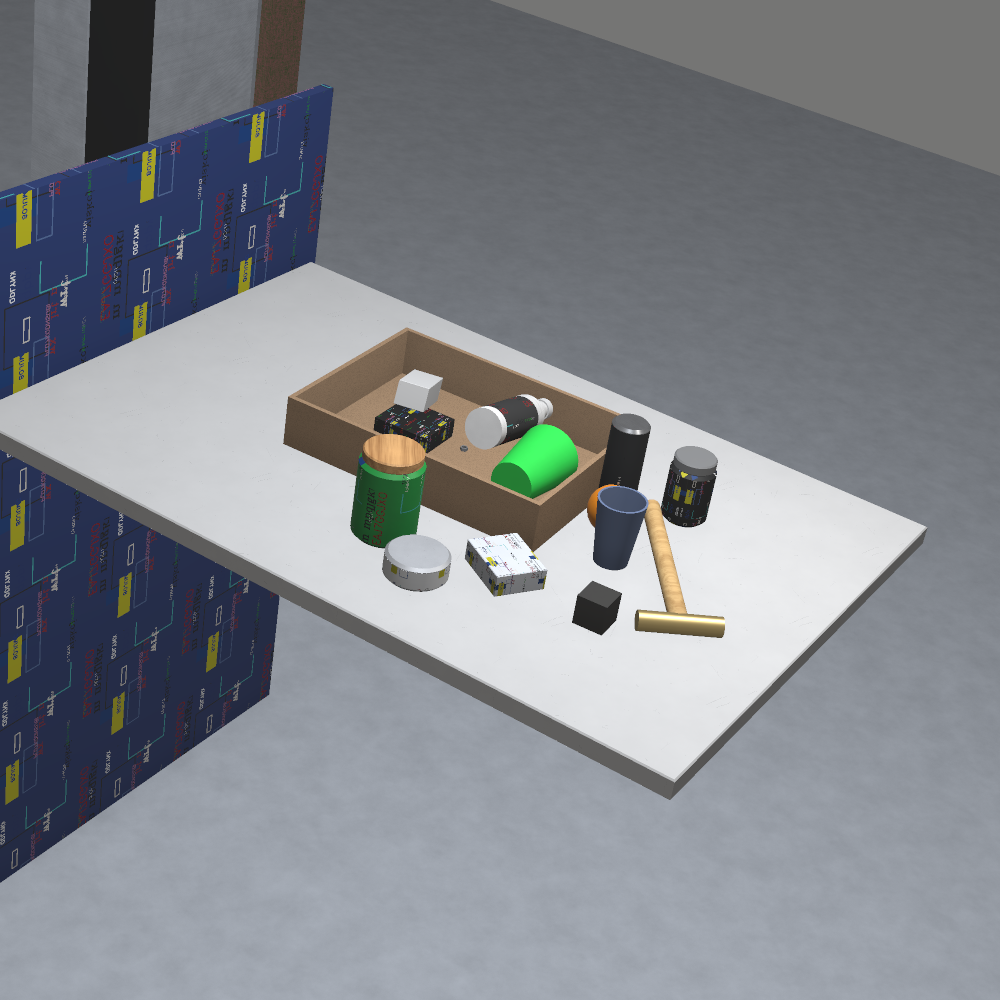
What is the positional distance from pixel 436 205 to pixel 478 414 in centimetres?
328.8

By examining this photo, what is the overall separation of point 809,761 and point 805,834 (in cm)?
22.1

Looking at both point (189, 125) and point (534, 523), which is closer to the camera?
point (534, 523)

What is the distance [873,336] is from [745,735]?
1998 millimetres

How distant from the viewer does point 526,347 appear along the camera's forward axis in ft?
16.654

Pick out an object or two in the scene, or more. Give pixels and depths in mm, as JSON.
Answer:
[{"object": "cube", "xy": [596, 607], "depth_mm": 2381}, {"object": "box", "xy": [416, 425], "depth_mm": 2710}]

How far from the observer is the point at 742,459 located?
2833 millimetres

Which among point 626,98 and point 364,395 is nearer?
point 364,395

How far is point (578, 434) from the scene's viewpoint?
278.0 centimetres

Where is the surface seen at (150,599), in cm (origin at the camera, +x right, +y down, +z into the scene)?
(-57.6, 16.4, 318.8)

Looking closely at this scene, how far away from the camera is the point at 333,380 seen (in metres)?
2.720

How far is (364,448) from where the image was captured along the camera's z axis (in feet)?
8.030

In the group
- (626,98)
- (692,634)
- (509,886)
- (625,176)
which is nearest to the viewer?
(692,634)

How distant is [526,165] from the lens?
20.273 feet

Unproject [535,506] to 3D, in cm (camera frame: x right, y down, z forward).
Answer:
(4.6, 0.8, 249.6)

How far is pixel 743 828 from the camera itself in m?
3.537

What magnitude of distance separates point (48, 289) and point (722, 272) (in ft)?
10.834

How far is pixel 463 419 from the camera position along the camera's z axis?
280.6 cm
